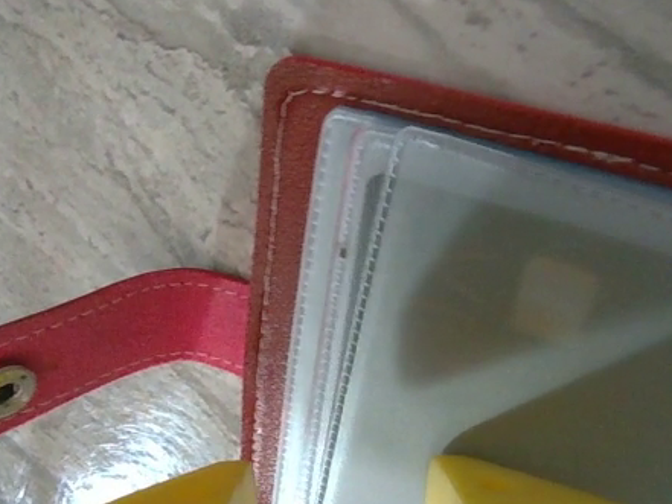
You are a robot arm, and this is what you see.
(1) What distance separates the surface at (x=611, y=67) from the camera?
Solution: roughly 7.0 cm
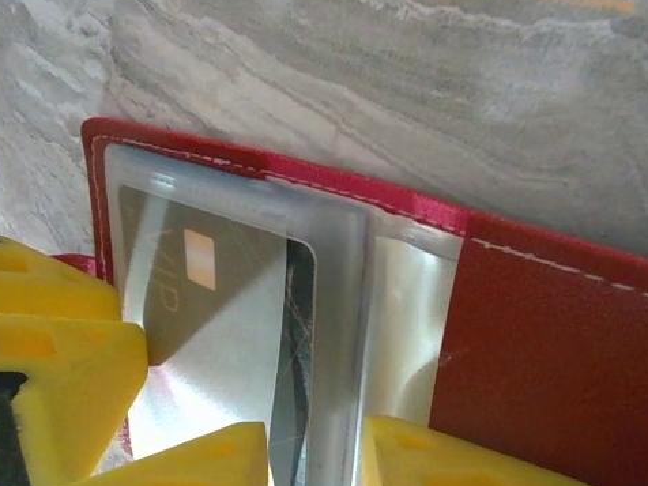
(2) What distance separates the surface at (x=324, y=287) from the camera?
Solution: roughly 9.1 cm
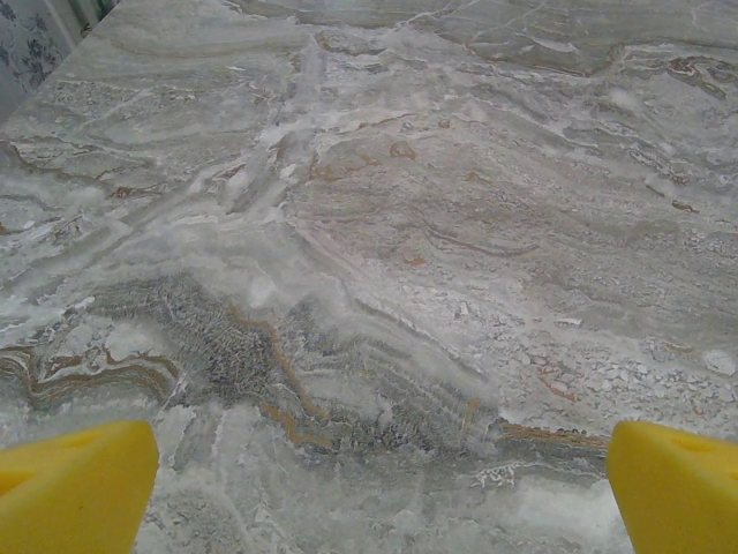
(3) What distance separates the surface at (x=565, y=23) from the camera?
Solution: roughly 32.4 cm
